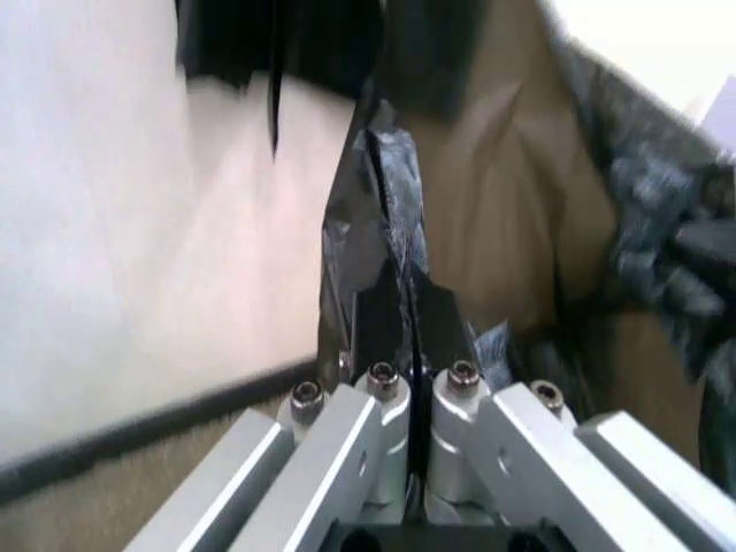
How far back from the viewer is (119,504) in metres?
0.493

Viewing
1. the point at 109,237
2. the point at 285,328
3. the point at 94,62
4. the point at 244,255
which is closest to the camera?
the point at 94,62

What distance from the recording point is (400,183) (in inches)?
5.32

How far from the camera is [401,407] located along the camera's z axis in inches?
3.42

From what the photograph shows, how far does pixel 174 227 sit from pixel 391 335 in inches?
14.66

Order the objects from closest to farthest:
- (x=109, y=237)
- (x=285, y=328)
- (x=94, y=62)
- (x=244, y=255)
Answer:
(x=94, y=62), (x=109, y=237), (x=244, y=255), (x=285, y=328)

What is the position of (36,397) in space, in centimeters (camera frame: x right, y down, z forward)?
(-37.9, 10.4, 42.6)

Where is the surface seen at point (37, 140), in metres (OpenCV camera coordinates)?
(-0.276, -0.085, 0.311)

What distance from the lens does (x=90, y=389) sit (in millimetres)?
454

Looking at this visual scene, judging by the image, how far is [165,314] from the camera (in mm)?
453

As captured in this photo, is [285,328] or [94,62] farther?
[285,328]

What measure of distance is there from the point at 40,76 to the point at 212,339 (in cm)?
28.5

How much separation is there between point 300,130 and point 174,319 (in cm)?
23.5

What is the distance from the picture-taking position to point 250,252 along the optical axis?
1.531 ft

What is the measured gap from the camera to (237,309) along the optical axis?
502 millimetres

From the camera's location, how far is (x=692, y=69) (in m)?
0.751

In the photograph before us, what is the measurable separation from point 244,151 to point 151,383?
276mm

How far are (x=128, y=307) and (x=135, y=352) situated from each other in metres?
0.056

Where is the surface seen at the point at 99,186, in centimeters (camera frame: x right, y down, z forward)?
(-25.2, -6.4, 35.0)

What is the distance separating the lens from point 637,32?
61.2 centimetres

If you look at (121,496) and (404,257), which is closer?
(404,257)

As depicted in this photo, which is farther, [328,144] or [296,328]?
[296,328]

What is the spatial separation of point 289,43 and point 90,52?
15.9 centimetres
